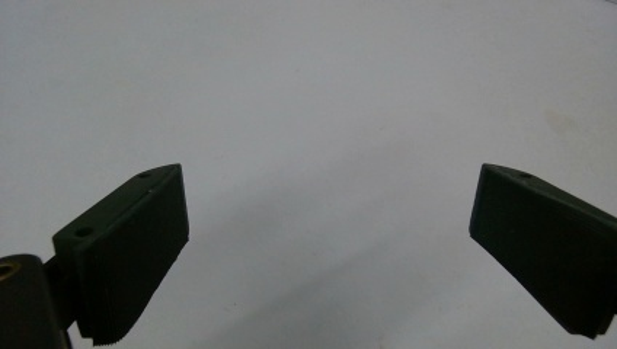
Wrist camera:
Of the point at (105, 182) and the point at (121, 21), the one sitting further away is the point at (121, 21).
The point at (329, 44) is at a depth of 24.7 cm.
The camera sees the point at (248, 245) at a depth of 16.6 cm.
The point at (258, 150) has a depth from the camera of 19.6 cm.
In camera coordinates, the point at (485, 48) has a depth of 25.2 cm.
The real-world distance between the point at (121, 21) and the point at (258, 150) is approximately 17.4 cm.
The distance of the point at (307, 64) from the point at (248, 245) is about 14.1 cm.
